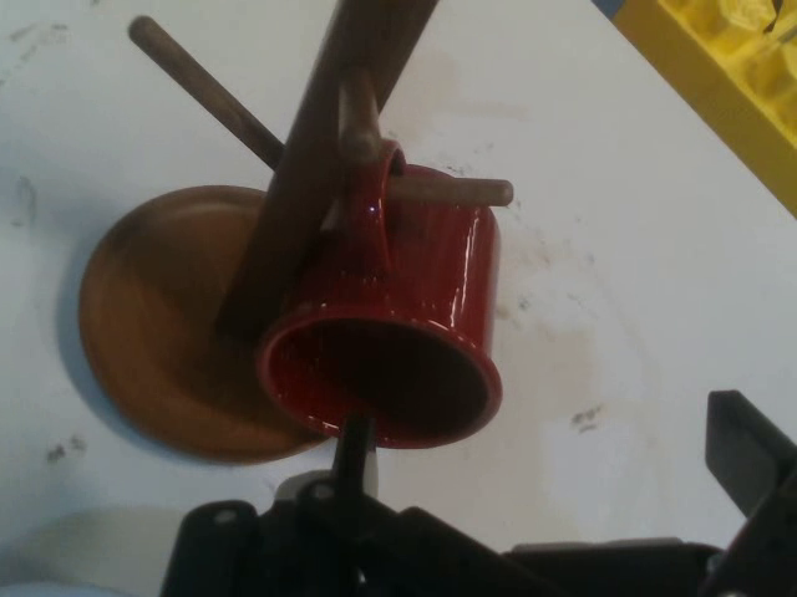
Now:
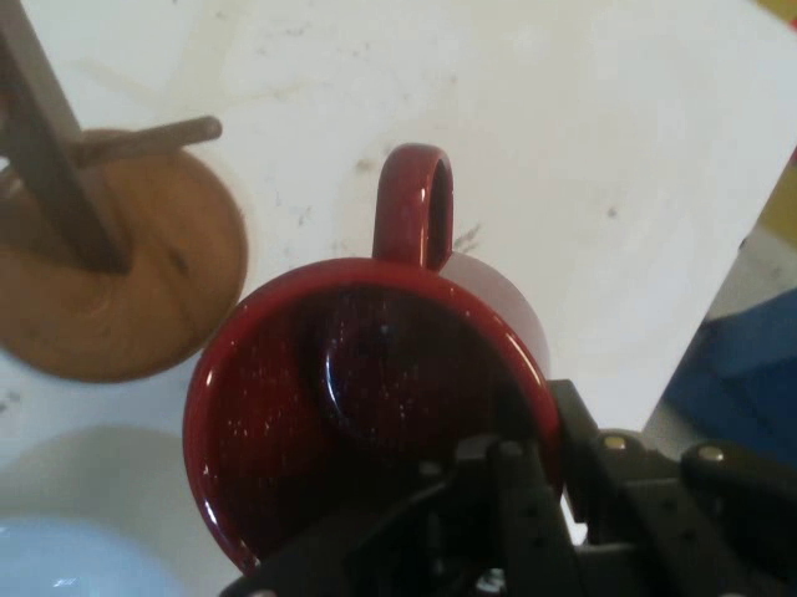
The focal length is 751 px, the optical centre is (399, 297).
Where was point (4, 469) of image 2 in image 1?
[40, 526]
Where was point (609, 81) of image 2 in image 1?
[726, 309]
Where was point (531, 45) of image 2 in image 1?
[660, 254]
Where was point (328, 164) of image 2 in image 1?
hidden
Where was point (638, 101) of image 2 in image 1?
[750, 335]
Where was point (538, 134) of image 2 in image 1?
[661, 336]
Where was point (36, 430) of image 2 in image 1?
[93, 490]
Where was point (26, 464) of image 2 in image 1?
[68, 528]
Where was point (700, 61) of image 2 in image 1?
out of view
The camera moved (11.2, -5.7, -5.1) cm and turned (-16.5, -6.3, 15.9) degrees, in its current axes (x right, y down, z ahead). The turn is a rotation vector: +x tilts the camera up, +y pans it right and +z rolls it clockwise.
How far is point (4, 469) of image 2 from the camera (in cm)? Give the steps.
Match in image 1: (40, 526)
Lens distortion: small
Without the rotation = (40, 526) rotated by (16.5, 6.3, -15.9) degrees = (193, 370)
Disparity in x = 193 - 4 = 189 px
Pixels from centre = 193 - 399 = -206 px
Depth = (focal length × move right - pixels from centre × move ahead) / disparity = (751 × 11.2 - (-206) × (-5.1)) / 189 = (8411.2 - 1050.6) / 189 = 7360.6 / 189 = 38.9 cm
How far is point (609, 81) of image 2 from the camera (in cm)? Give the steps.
Match in image 1: (726, 309)
Lens distortion: small
Without the rotation = (726, 309) rotated by (16.5, 6.3, -15.9) degrees = (809, -31)
Disparity in x = 809 - 609 = 200 px
Pixels from centre = 809 - 399 = 410 px
Depth = (focal length × move right - pixels from centre × move ahead) / disparity = (751 × 11.2 - 410 × (-5.1)) / 200 = (8411.2 - (-2091)) / 200 = 10502.2 / 200 = 52.5 cm
